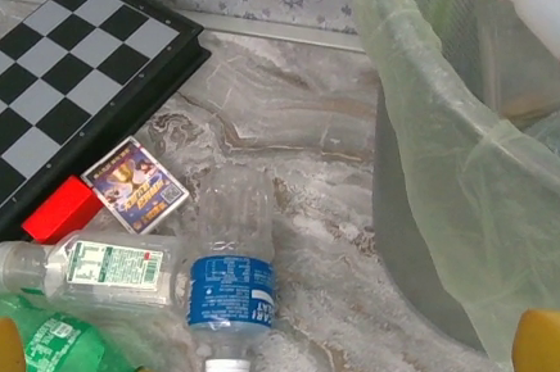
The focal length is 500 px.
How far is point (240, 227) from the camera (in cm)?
37.4
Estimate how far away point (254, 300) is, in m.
0.348
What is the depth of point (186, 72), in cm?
52.1
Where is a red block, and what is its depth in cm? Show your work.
Location: (61, 211)
Opposite edges: (36, 241), (90, 188)
Span in the image = √((90 - 36)² + (241 - 188)²) = 76 px
Real span ≈ 6.1 cm
Depth = focal length · real span / span in the image = 500 · 6.1 / 76 = 40.1 cm
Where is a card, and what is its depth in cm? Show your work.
Location: (136, 184)
Opposite edges: (107, 210), (161, 164)
Span in the image = √((161 - 107)² + (210 - 164)²) = 71 px
Real span ≈ 6.1 cm
Depth = focal length · real span / span in the image = 500 · 6.1 / 71 = 43.0 cm
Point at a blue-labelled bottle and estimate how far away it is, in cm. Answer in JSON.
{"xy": [233, 284], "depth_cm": 34.8}
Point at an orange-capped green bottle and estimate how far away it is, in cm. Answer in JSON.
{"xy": [70, 361], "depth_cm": 33.7}
